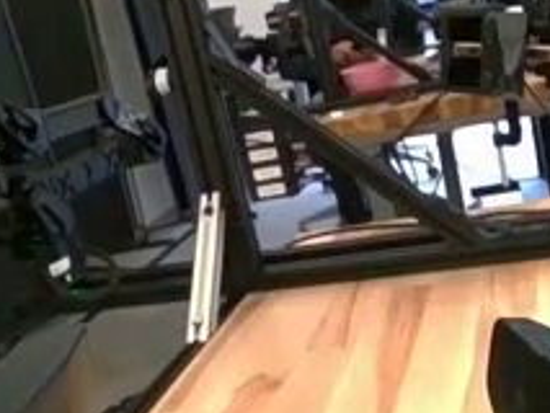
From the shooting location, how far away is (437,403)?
1.773 feet

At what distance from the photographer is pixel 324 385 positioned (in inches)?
23.67

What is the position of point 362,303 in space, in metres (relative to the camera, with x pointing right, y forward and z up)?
(0.076, 0.742, -0.085)

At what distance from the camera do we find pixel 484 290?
714 millimetres

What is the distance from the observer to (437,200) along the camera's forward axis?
2.522ft

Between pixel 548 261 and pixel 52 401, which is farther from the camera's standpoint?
pixel 548 261

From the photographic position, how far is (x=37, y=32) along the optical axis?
3.617 meters

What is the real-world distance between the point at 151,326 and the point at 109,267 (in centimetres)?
18.5

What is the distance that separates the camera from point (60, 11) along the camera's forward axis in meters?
3.583

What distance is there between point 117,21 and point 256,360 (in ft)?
10.940

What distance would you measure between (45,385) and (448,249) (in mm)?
720

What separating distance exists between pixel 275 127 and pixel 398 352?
266 mm

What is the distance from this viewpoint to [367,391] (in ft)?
1.893

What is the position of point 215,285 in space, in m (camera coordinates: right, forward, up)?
(-0.056, 0.779, -0.073)

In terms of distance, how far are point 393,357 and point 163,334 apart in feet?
0.817

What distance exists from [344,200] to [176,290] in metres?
0.203

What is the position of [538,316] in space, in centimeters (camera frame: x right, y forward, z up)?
(19.5, 63.6, -8.2)

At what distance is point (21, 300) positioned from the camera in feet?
3.003

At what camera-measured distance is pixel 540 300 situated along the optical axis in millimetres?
662
